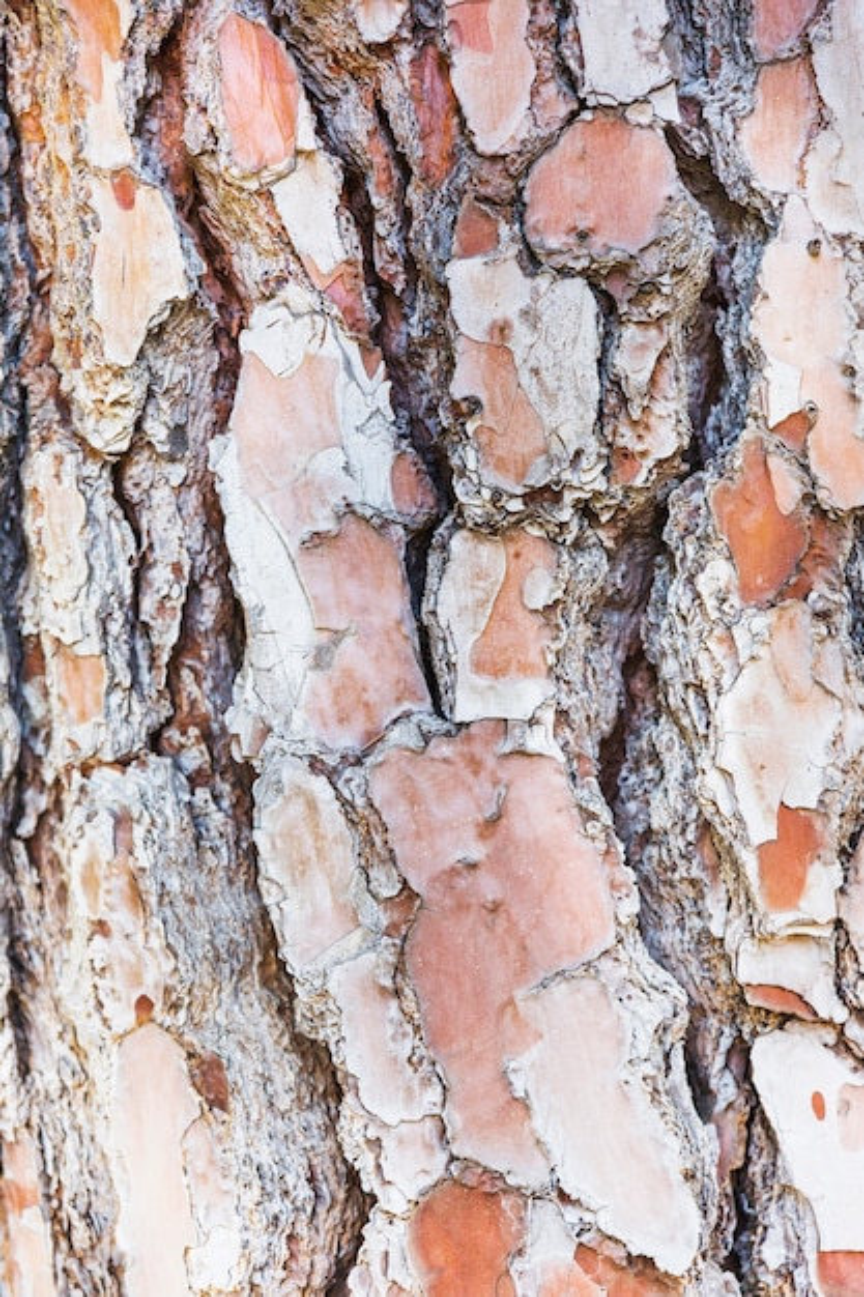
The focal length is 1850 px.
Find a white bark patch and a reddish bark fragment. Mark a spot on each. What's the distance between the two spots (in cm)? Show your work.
White bark patch: pixel (606, 1123), depth ≈ 45.3 cm
Reddish bark fragment: pixel (487, 912), depth ≈ 46.3 cm
Difference in the image plane ≈ 5.8 cm
Depth difference = 46.3 − 45.3 = 1.0 cm
Straight-line distance = √(difference in the image plane² + depth difference²) = √(5.8² + 1.0²) = 5.9 cm
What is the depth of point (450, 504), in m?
0.483
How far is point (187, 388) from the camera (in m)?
0.487
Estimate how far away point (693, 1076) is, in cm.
47.5
